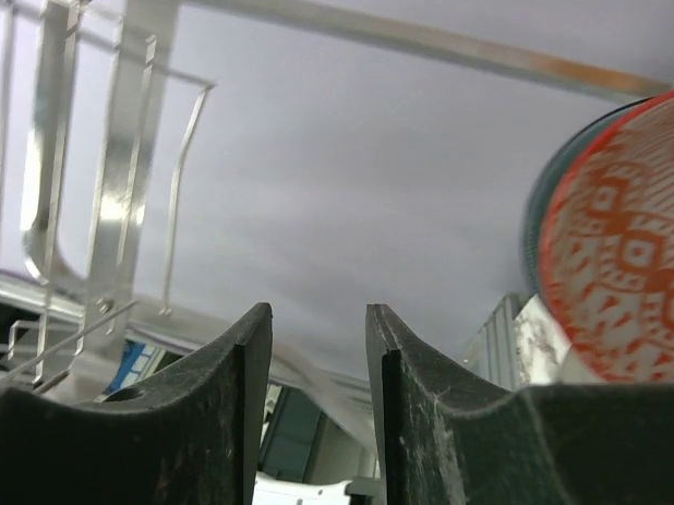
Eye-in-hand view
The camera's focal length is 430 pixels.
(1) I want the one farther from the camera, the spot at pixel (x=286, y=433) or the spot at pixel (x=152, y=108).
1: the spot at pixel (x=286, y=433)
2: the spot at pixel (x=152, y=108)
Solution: 1
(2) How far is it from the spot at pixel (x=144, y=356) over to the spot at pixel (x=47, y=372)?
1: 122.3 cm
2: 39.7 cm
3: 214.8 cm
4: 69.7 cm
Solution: 3
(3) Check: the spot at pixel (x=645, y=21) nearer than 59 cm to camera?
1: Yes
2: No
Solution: 1
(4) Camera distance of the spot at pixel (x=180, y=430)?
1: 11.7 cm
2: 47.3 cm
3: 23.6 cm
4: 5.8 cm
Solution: 4
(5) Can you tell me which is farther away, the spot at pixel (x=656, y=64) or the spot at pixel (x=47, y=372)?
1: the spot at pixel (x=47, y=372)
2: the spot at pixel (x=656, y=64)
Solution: 2
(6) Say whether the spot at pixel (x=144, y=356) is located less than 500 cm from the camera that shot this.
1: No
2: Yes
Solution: 2
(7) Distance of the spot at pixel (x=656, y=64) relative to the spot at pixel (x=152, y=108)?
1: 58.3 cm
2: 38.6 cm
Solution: 2
